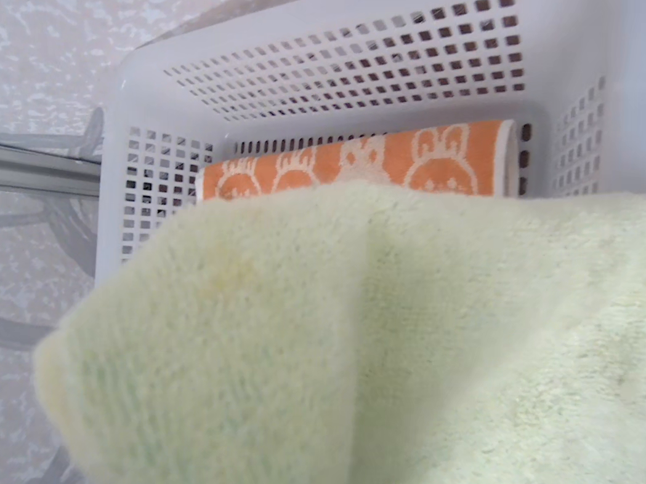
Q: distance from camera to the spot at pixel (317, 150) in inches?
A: 12.8
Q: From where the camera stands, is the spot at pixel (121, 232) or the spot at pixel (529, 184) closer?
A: spot at pixel (529, 184)
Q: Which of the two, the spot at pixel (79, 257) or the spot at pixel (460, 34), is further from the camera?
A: spot at pixel (79, 257)
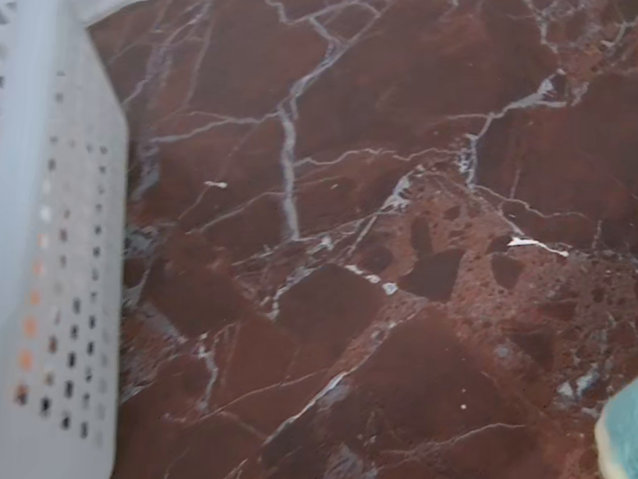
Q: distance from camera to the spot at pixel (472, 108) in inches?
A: 11.2
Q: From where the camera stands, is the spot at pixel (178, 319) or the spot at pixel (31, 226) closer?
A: spot at pixel (31, 226)
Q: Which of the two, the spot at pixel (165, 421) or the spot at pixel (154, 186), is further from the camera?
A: spot at pixel (154, 186)
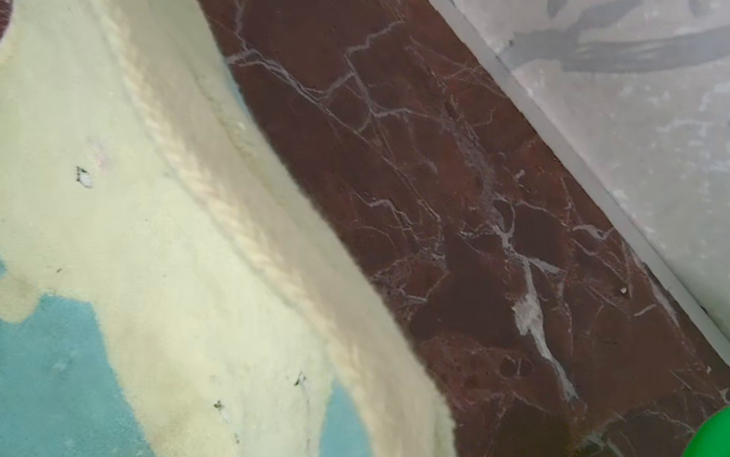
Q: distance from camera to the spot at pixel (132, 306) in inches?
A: 10.0
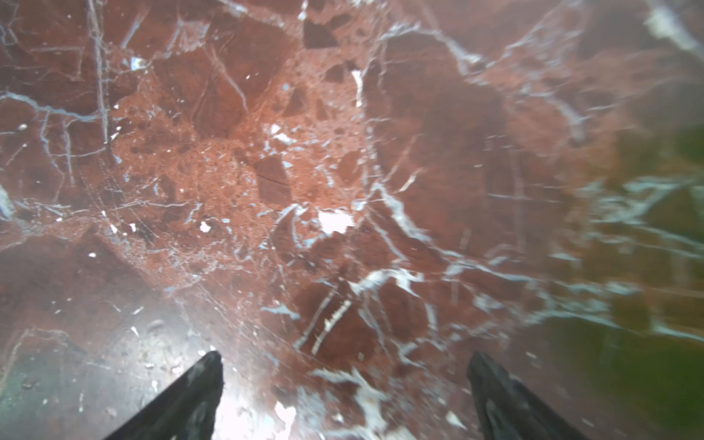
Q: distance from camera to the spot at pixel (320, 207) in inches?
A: 6.1
